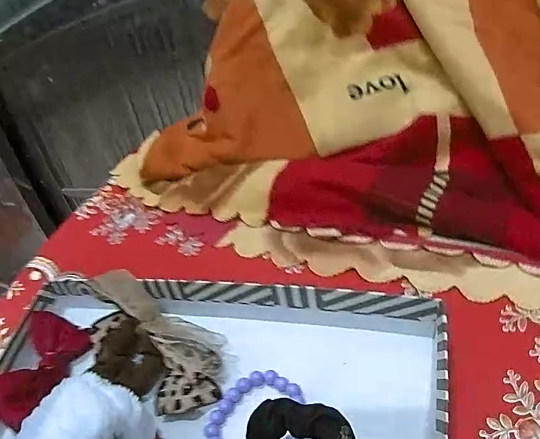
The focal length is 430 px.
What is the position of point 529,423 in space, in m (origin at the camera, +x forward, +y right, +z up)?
(0.199, 0.154, -0.113)

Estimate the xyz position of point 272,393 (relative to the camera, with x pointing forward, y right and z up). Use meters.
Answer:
(0.253, 0.000, -0.108)

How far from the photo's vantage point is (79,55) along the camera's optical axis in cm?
79.8

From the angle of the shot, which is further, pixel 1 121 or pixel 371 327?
pixel 1 121

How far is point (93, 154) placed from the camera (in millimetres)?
991

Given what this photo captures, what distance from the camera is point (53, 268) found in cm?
43.1

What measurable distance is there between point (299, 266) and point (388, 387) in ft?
0.433

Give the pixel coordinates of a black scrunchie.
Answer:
(289,422)

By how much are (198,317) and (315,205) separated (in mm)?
138

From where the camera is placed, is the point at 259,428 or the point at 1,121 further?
the point at 1,121

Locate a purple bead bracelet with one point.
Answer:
(243, 416)

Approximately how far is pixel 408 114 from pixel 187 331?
273mm

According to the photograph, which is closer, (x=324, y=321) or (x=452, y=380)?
(x=452, y=380)

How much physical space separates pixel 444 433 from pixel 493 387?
0.242 feet

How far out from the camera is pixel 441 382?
0.673ft

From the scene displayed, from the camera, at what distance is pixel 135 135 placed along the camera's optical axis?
34.90 inches

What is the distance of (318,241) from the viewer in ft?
1.179

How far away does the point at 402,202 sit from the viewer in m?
0.345

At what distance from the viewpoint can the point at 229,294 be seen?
29.4 centimetres
